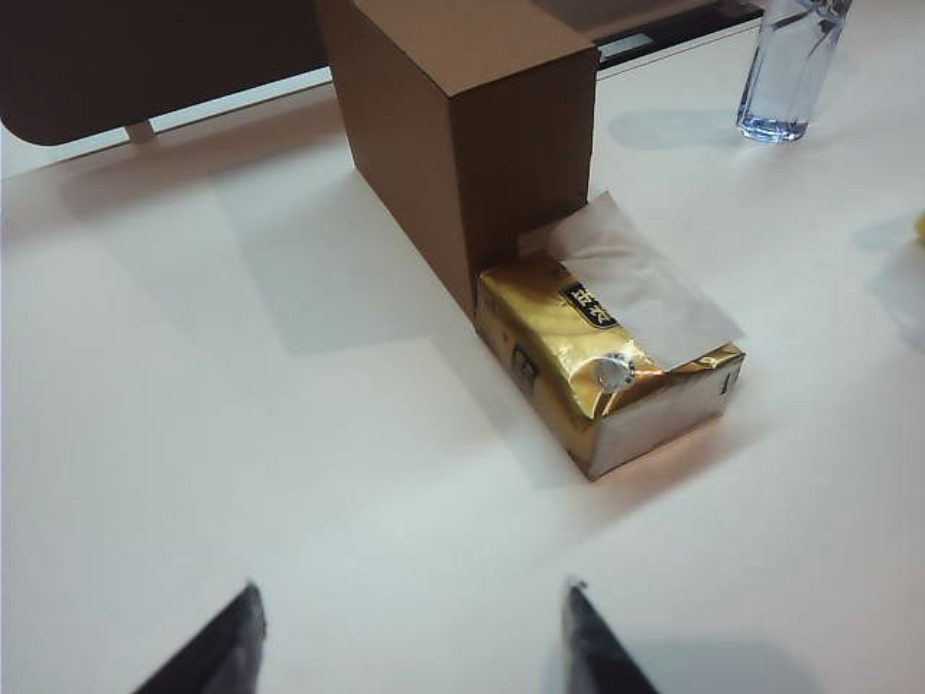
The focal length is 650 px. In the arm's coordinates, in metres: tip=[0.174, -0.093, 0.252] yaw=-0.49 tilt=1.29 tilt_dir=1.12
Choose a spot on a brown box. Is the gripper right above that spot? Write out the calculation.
Brown box: at (467, 94)
Spot straight below the gripper: below the image
Gap right in the image ~ -0.005 m
Gap up in the image ~ 0.281 m
Image right, in the arm's axes = (cos(yaw), sin(yaw)) = (cos(-0.49), sin(-0.49)) = (0.882, -0.471)
Image up, in the arm's axes = (-sin(yaw), cos(yaw)) = (0.471, 0.882)
Move = gap right * image right + gap up * image up = -0.005 * (0.882, -0.471) + 0.281 * (0.471, 0.882) = (0.128, 0.250) m
Target = tip + move = (0.174, -0.093) + (0.128, 0.250) = (0.302, 0.157) m
Length of the move = sqrt(0.128**2 + 0.250**2) = 0.281 m
Lined up (within 0.02 m)? 0.281 >= 0.02, so no
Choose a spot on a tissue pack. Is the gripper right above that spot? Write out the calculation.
Tissue pack: at (599, 391)
Spot straight below the gripper: below the image
Gap right in the image ~ 0.053 m
Gap up in the image ~ 0.187 m
Image right, in the arm's axes = (cos(yaw), sin(yaw)) = (cos(-0.49), sin(-0.49)) = (0.882, -0.471)
Image up, in the arm's axes = (-sin(yaw), cos(yaw)) = (0.471, 0.882)
Move = gap right * image right + gap up * image up = 0.053 * (0.882, -0.471) + 0.187 * (0.471, 0.882) = (0.135, 0.140) m
Target = tip + move = (0.174, -0.093) + (0.135, 0.140) = (0.309, 0.047) m
Length of the move = sqrt(0.135**2 + 0.140**2) = 0.194 m
Lined up (within 0.02 m)? 0.194 >= 0.02, so no
